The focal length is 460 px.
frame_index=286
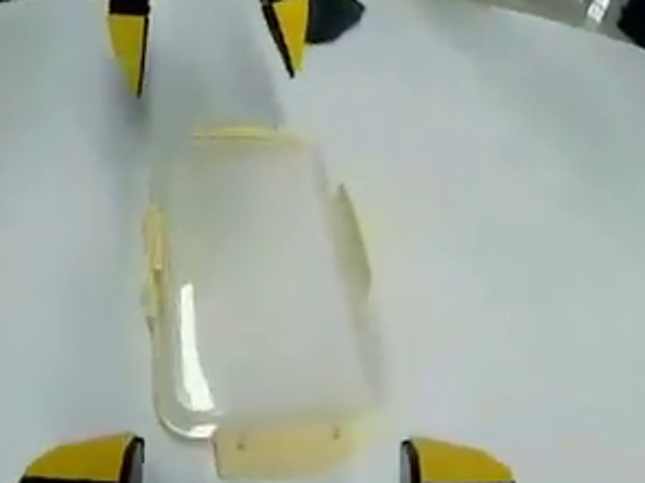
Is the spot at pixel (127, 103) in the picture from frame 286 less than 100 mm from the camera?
nope

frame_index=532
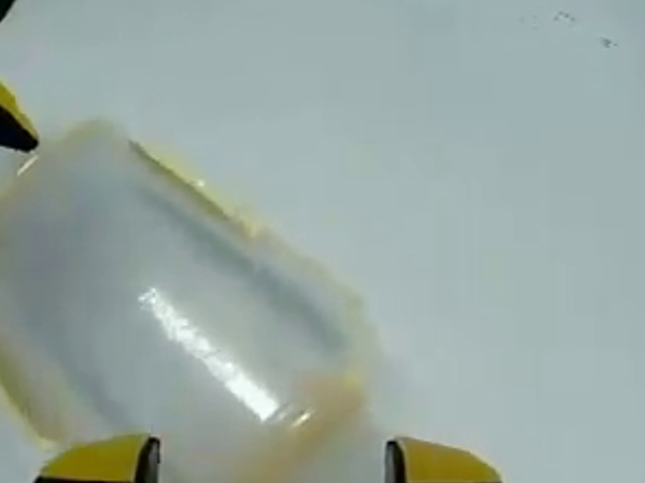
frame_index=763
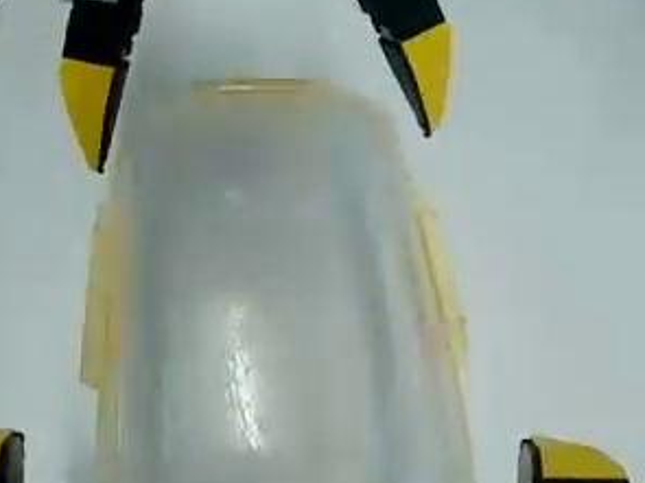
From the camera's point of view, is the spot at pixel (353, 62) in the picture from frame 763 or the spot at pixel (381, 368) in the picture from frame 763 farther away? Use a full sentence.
As for the spot at pixel (381, 368) in the picture from frame 763 and the spot at pixel (353, 62) in the picture from frame 763, the farther away is the spot at pixel (353, 62) in the picture from frame 763.

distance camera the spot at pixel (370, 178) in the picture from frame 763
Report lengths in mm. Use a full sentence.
The camera is separated from the spot at pixel (370, 178) in the picture from frame 763 by 257 mm.

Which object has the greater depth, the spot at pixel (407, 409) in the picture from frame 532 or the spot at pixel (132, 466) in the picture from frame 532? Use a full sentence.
Of the spot at pixel (407, 409) in the picture from frame 532 and the spot at pixel (132, 466) in the picture from frame 532, the more distant from the viewpoint is the spot at pixel (407, 409) in the picture from frame 532.

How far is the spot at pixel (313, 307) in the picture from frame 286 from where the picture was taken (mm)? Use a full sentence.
From where the picture was taken, the spot at pixel (313, 307) in the picture from frame 286 is about 232 mm away.

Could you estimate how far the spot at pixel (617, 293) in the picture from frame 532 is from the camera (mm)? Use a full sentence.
The spot at pixel (617, 293) in the picture from frame 532 is at a depth of 214 mm.

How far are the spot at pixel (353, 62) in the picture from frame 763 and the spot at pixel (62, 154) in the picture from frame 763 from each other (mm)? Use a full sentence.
The straight-line distance between the spot at pixel (353, 62) in the picture from frame 763 and the spot at pixel (62, 154) in the picture from frame 763 is 204 mm.

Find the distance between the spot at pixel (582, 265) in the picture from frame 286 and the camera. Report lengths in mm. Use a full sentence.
The picture puts the spot at pixel (582, 265) in the picture from frame 286 at a depth of 297 mm.

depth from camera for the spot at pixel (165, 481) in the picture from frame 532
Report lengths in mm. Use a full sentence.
The z-distance from the camera to the spot at pixel (165, 481) in the picture from frame 532 is 187 mm.

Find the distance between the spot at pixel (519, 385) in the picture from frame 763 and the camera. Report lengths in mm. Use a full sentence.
Measured from the camera, the spot at pixel (519, 385) in the picture from frame 763 is 211 mm away.

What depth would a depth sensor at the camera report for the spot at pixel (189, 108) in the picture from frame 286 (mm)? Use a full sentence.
Along the camera's viewing axis, the spot at pixel (189, 108) in the picture from frame 286 is 297 mm out.

